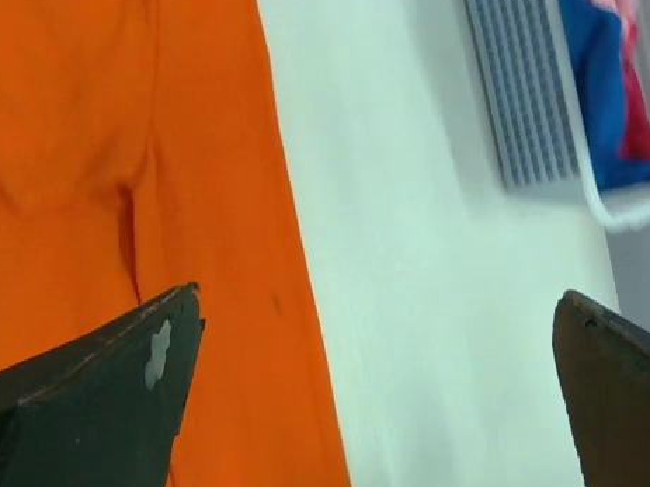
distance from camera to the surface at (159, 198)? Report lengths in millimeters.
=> 349
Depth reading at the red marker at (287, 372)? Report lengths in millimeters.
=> Not visible
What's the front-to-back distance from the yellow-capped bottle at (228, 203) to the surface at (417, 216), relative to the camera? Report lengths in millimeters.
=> Can't see any yellow-capped bottle
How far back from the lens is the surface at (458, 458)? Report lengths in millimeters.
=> 482
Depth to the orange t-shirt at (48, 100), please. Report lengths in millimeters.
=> 317
